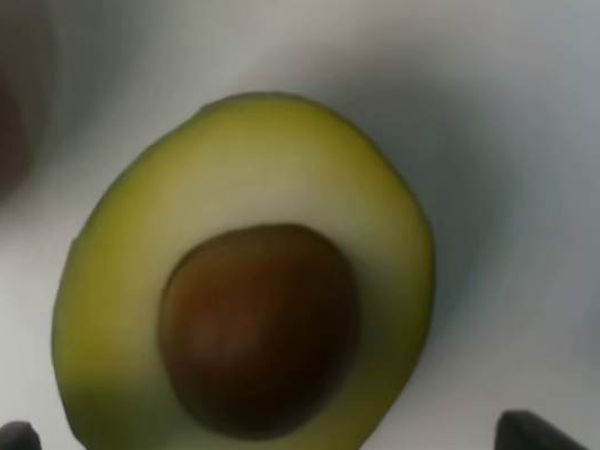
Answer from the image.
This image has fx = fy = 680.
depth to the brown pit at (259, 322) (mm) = 108
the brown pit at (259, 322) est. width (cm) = 3
